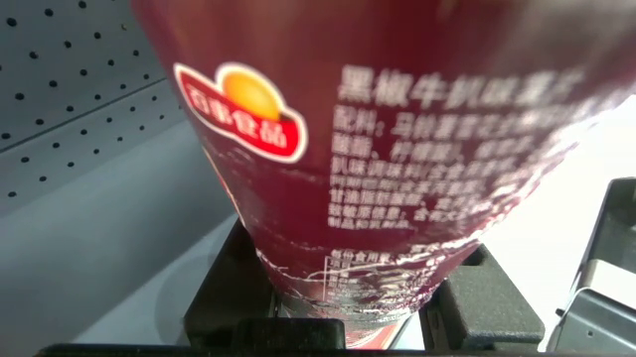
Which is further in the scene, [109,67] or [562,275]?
[562,275]

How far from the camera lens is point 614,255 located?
0.40 metres

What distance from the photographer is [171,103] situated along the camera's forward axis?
0.36 meters

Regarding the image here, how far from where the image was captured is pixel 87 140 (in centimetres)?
30.6

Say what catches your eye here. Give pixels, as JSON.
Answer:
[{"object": "can", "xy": [398, 129]}]

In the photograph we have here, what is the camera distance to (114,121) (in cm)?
31.8

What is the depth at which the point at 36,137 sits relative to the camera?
0.27m

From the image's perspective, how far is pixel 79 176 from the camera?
31.3cm

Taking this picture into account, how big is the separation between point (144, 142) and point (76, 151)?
6.5cm

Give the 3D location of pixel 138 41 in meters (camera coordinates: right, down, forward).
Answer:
(-0.167, -0.133, 0.300)

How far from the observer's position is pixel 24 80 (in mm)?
249

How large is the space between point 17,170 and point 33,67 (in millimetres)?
87

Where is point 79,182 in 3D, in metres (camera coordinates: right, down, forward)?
(-0.228, 0.000, 0.309)

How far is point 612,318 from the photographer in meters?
0.36

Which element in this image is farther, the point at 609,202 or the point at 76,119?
the point at 609,202

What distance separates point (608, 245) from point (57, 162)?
2.061ft

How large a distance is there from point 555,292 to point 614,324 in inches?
2.31
